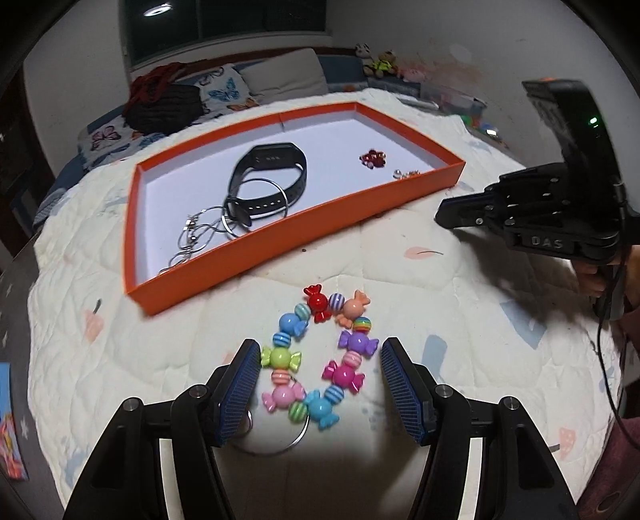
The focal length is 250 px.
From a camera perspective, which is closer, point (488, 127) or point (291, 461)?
point (291, 461)

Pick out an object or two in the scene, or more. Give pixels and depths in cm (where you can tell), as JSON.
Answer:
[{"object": "metal ring", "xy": [280, 451]}, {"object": "tray", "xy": [248, 256], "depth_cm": 14.5}]

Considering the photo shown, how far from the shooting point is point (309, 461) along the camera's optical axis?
0.295ft

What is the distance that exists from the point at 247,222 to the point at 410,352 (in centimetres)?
13.5

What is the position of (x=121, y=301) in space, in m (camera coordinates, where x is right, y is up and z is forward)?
(-0.146, -0.017, 0.137)

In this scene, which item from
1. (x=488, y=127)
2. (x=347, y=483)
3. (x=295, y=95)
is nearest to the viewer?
(x=347, y=483)

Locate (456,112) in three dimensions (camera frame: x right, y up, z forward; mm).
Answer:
(904, 1101, 1171)

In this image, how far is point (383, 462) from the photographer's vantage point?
88 millimetres

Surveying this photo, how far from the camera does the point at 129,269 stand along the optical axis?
4.93 inches

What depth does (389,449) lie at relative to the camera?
9.1 centimetres

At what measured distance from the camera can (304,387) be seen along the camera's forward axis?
114mm

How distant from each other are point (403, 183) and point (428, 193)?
0.05 meters

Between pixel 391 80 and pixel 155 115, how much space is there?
1.75 meters

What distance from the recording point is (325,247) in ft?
0.55

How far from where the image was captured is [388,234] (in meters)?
0.17

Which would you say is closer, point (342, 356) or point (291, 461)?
point (291, 461)

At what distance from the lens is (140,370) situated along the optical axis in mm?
111

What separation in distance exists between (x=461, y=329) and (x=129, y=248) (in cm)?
22.6
